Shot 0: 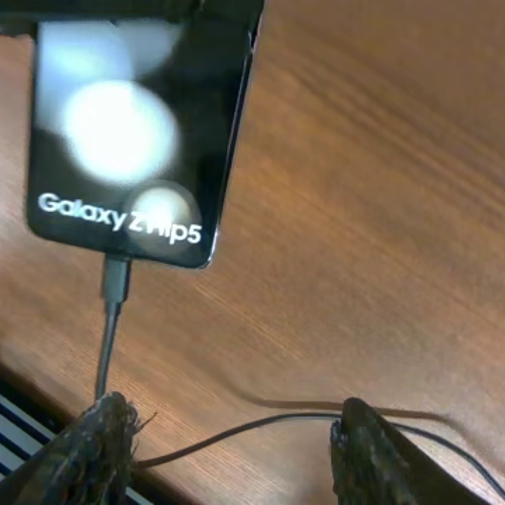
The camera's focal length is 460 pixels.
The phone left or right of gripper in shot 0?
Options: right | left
left
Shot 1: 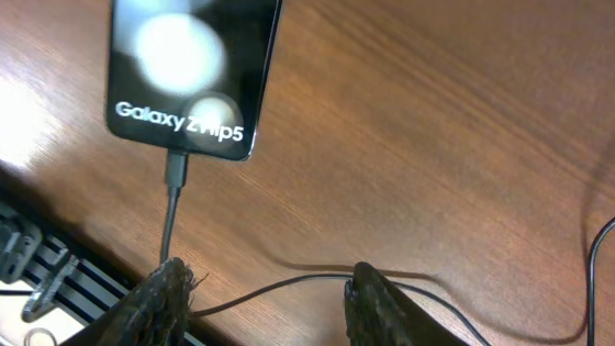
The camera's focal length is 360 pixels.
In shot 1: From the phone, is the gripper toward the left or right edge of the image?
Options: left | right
right
